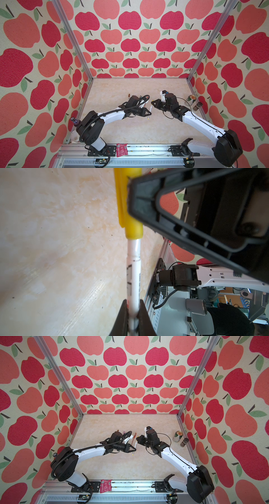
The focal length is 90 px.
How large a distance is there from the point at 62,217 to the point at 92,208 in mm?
72

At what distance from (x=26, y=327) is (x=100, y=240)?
17.0 centimetres

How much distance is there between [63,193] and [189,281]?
1.315ft

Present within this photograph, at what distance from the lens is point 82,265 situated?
188 mm

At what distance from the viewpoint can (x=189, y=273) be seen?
0.317 m

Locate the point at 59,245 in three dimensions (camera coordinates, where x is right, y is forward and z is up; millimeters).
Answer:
(-128, 165, 7)

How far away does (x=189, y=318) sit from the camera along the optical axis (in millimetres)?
639

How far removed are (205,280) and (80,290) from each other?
347 mm

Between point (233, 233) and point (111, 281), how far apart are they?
0.227 m

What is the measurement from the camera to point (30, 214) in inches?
5.65

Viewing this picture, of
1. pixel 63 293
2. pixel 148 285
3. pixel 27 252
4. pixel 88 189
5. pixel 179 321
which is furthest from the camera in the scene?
pixel 179 321

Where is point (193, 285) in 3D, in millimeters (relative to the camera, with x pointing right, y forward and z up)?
(197, 302, -108)

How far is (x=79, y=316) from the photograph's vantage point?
168 millimetres

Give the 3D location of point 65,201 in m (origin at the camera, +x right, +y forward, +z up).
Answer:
(-0.132, 0.186, 0.089)

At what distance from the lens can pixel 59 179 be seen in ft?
0.604

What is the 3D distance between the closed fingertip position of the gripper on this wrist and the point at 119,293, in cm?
16.7

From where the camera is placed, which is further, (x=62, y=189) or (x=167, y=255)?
(x=167, y=255)

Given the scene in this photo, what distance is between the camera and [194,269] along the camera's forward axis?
0.316m

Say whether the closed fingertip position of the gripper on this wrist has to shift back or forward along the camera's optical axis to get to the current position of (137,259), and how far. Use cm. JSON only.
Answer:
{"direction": "back", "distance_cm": 3.0}

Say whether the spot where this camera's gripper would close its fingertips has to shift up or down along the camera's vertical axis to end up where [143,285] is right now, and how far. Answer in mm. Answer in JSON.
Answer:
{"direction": "down", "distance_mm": 67}

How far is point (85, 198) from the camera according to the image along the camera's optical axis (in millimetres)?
220

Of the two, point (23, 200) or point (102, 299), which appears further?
point (102, 299)

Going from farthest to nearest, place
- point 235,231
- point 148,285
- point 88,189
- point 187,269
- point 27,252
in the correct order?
point 148,285, point 187,269, point 88,189, point 27,252, point 235,231

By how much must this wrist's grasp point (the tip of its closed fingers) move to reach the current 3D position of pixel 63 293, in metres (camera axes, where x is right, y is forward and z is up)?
(-0.115, 0.063, -0.018)

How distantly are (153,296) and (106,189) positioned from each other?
371mm

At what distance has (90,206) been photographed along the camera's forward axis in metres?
0.227

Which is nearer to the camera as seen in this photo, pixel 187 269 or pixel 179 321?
pixel 187 269
